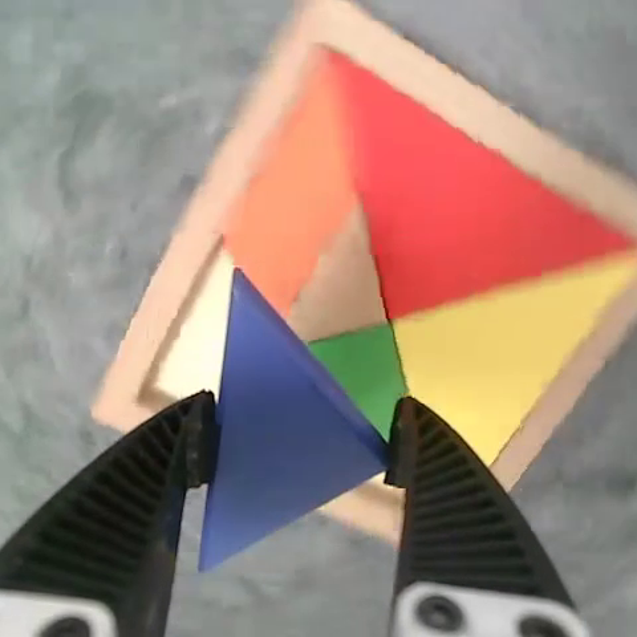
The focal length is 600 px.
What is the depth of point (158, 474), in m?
0.101
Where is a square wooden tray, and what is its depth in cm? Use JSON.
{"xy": [577, 178], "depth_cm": 15.0}
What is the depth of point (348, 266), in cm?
15.6
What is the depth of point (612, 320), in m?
0.162
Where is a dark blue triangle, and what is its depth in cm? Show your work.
Pixel: (272, 426)
Endpoints: (216, 419), (381, 439)
Apparent size = √((381 - 216)² + (439 - 419)²) = 166 px
Physical size ≈ 3.3 cm
Distance from the camera = focal length · physical size / apparent size = 600 · 3.3 / 166 = 11.9 cm
